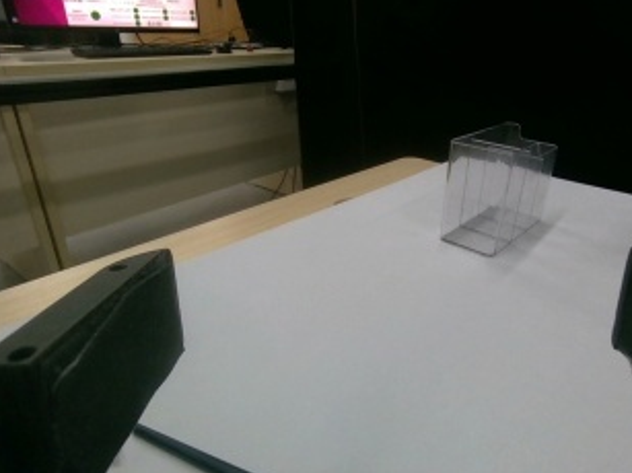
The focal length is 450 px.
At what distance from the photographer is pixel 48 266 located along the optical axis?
4.708 ft

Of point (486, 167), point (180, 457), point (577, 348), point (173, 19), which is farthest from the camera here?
point (173, 19)

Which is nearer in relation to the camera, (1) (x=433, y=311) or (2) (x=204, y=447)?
(2) (x=204, y=447)

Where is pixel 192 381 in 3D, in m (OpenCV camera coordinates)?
(-0.074, 0.087, 0.276)

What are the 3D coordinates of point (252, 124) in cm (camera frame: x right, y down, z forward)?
(-25.1, -45.0, 181.6)

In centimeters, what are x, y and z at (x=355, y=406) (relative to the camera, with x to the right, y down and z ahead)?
(2.3, 9.7, 25.4)

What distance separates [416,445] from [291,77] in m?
1.330

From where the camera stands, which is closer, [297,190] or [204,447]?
[204,447]

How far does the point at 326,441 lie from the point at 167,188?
1540 millimetres

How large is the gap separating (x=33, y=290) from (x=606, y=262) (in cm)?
51.6

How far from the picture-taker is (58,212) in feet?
4.649

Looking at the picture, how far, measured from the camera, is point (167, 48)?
1.709m

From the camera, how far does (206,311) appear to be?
34.1cm

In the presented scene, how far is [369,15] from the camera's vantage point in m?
1.165

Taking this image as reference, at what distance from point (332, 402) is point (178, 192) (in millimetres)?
1540

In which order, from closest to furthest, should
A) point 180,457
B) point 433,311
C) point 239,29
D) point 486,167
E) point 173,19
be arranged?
point 180,457, point 433,311, point 486,167, point 173,19, point 239,29

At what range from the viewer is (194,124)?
64.62 inches

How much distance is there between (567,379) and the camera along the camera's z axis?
26.7cm

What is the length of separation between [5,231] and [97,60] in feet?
1.808

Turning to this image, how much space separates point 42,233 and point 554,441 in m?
1.492

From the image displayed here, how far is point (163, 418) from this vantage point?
25.1 centimetres

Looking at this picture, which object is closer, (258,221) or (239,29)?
(258,221)

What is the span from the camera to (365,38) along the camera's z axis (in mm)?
1198
